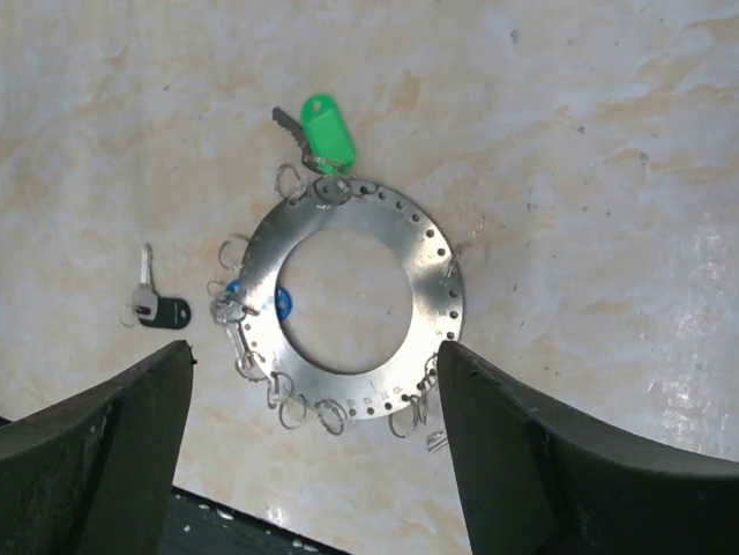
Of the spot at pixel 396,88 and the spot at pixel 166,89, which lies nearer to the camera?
the spot at pixel 396,88
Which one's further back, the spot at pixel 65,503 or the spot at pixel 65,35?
the spot at pixel 65,35
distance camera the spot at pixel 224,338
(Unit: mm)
approximately 327 millimetres
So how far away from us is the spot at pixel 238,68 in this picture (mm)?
approximately 303 millimetres
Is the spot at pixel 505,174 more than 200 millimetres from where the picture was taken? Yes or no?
yes
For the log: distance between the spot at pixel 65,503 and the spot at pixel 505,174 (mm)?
approximately 234 millimetres
